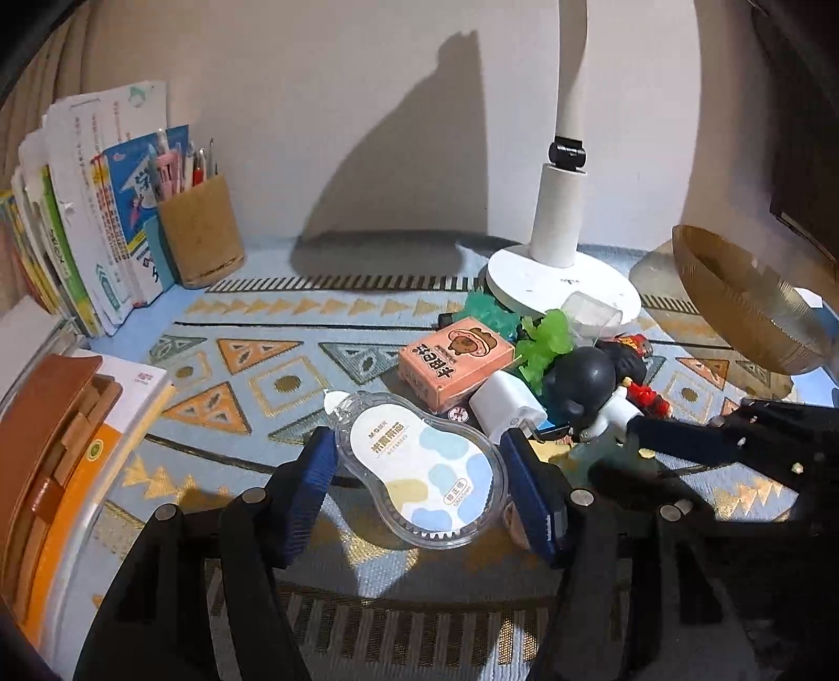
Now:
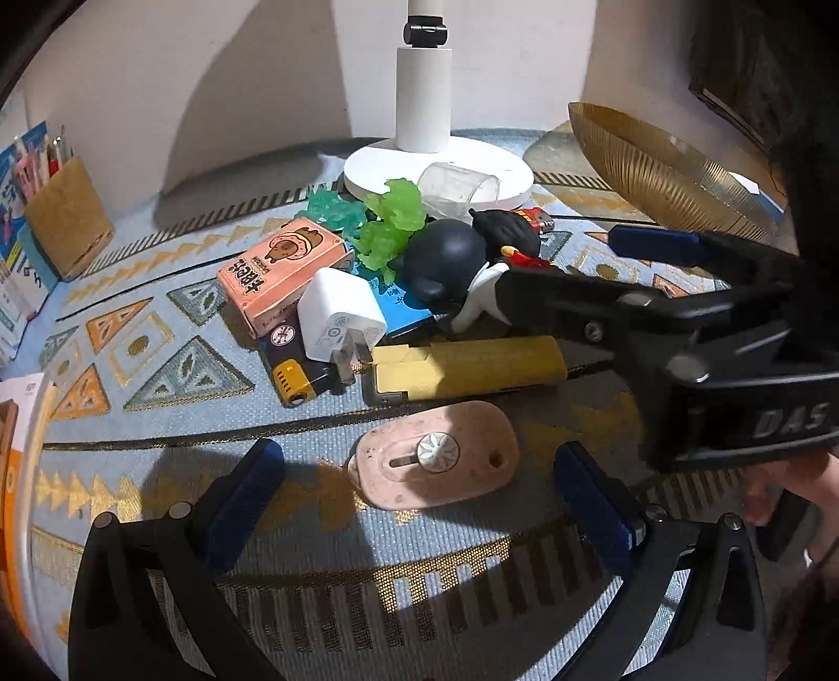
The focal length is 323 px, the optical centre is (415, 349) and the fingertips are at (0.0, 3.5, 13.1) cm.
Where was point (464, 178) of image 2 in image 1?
[599, 310]
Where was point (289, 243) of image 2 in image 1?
[468, 340]
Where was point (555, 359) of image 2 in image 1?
[652, 464]
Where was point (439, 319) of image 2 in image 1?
[572, 425]
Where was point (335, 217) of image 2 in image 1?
[497, 324]
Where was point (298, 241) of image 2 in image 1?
[476, 340]
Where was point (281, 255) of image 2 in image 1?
[464, 349]
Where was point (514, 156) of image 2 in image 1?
[624, 278]
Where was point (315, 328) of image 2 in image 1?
[502, 418]
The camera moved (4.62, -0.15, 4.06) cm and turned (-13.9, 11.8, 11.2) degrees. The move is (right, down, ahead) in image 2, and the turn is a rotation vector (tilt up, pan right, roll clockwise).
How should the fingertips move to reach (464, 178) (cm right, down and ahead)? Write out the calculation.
Same point in image 1: (599, 310)
Lens distortion: too large to triangulate
Depth by eye ≈ 15.5 cm
Right of the camera ≈ 2.6 cm
Down from the camera ≈ -9.2 cm
From the fingertips = (right, down, depth) - fingertips = (2.6, -9.2, 15.5) - (0.0, 3.5, 13.1) = (2.6, -12.7, 2.4) cm
Between the fingers? no
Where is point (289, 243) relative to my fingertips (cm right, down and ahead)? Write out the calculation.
Same point in image 1: (468, 340)
Lens distortion: too large to triangulate
Depth by eye ≈ 14.0 cm
Right of the camera ≈ -6.0 cm
Down from the camera ≈ -5.0 cm
From the fingertips = (right, down, depth) - fingertips = (-6.0, -5.0, 14.0) - (0.0, 3.5, 13.1) = (-6.0, -8.5, 0.9) cm
Between the fingers? no
